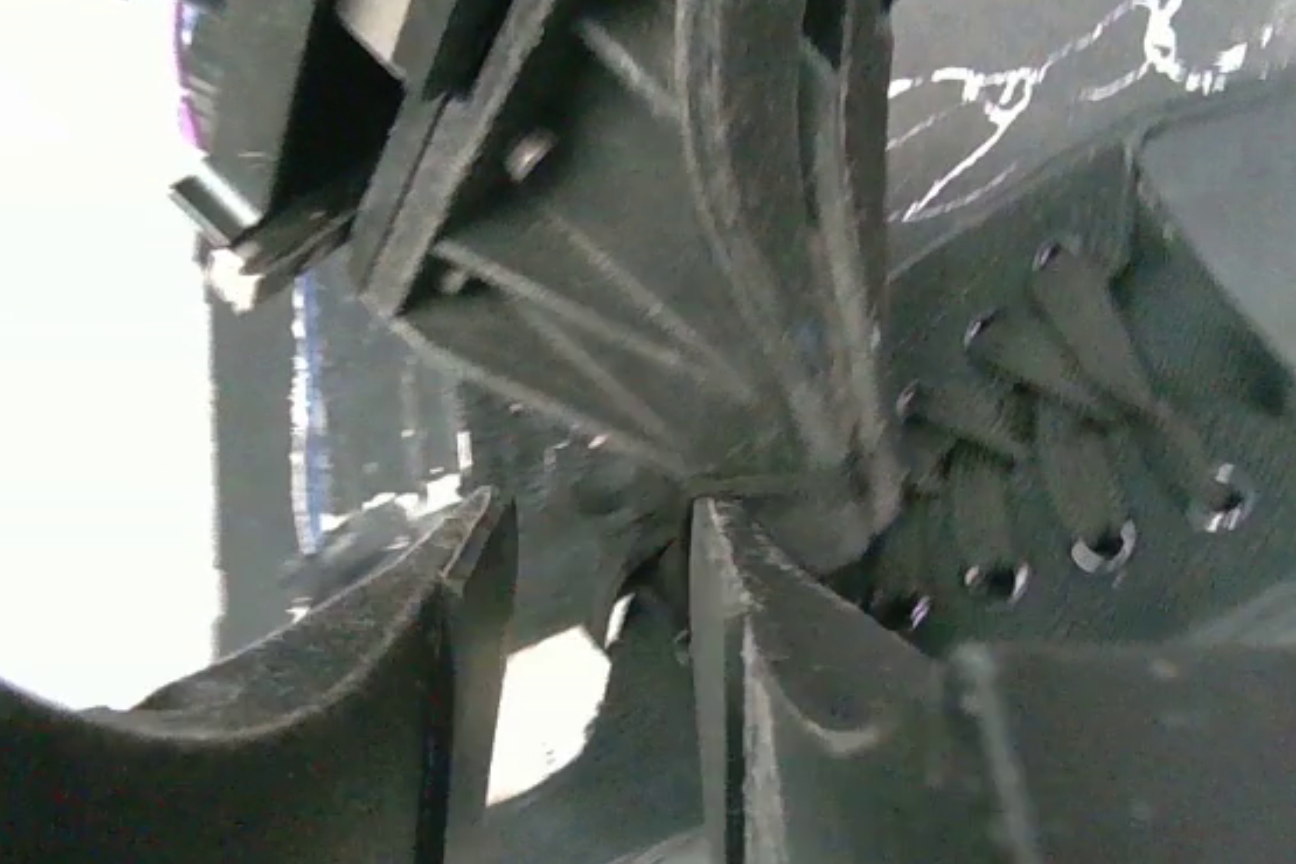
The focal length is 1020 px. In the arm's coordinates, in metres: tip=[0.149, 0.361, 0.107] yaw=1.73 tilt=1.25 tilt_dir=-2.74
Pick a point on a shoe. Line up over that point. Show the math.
Shoe: at (1264, 337)
Going straight down, the gripper lands at: (854, 568)
Error right in the picture ~ 0.087 m
Error up in the picture ~ 0.022 m
Picture right, in the arm's axes = (cos(yaw), sin(yaw)) = (cos(1.73), sin(1.73)) = (-0.159, 0.987)
Picture up, in the arm's axes = (-sin(yaw), cos(yaw)) = (-0.987, -0.159)
Move = error right * picture right + error up * picture up = 0.087 * (-0.159, 0.987) + 0.022 * (-0.987, -0.159) = (-0.036, 0.082) m
Target = tip + move = (0.149, 0.361) + (-0.036, 0.082) = (0.113, 0.443) m
Length of the move = sqrt((-0.036)**2 + 0.082**2) = 0.090 m
Lined up already (within 0.02 m)? 0.090 >= 0.02, so no
